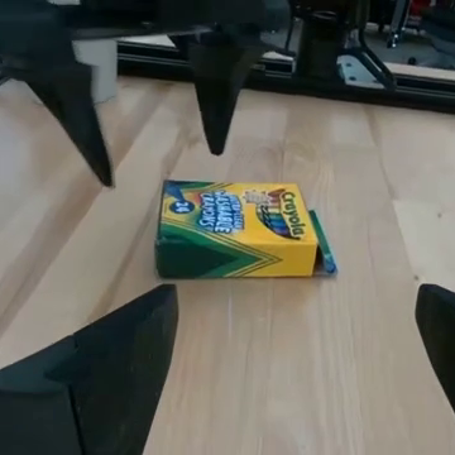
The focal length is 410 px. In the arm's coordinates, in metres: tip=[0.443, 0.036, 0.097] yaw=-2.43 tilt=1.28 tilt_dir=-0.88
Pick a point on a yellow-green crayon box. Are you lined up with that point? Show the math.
Yellow-green crayon box: at (235, 230)
Spot straight below the gripper: below the image
Offset right in the image: about -0.019 m
Offset up in the image: about 0.122 m
Image right, in the arm's axes = (cos(yaw), sin(yaw)) = (cos(-2.43), sin(-2.43)) = (-0.757, -0.653)
Image up, in the arm's axes = (-sin(yaw), cos(yaw)) = (0.653, -0.757)
Move = offset right * image right + offset up * image up = -0.019 * (-0.757, -0.653) + 0.122 * (0.653, -0.757) = (0.094, -0.080) m
New position = tip + move = (0.443, 0.036) + (0.094, -0.080) = (0.537, -0.044) m
Distance to move = sqrt(0.094^2 + (-0.080)^2) = 0.123 m
Lined up (within 0.02 m)? 0.123 >= 0.02, so no
